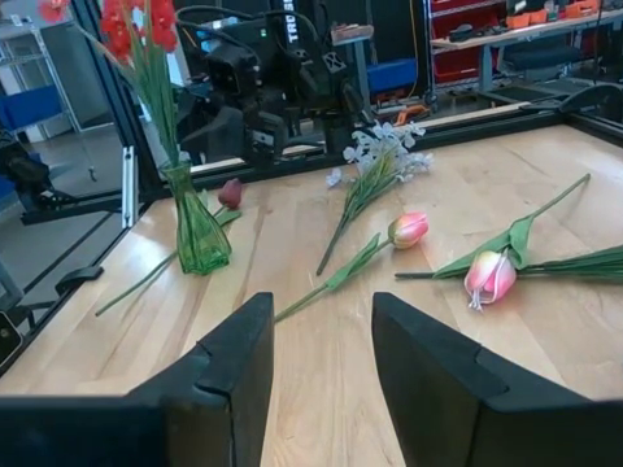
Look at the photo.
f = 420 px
(1) Would shoving the green vase rightward bring it closer to the middle of the picture?
(1) yes
(2) no
Solution: 1
(2) Suppose a hand presses on the camera-view right side of the green vase and shoves it sideways; will the green vase go toward the gripper or away from the gripper?
(1) toward the gripper
(2) away from the gripper
Solution: 2
